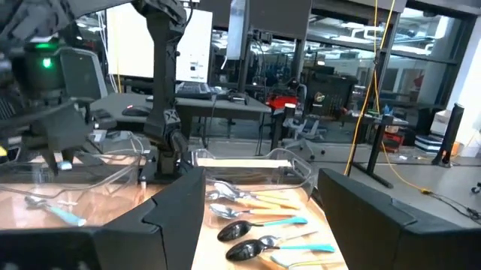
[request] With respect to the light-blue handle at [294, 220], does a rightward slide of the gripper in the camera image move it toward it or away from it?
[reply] toward it
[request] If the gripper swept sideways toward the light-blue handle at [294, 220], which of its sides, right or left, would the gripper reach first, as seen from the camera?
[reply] left
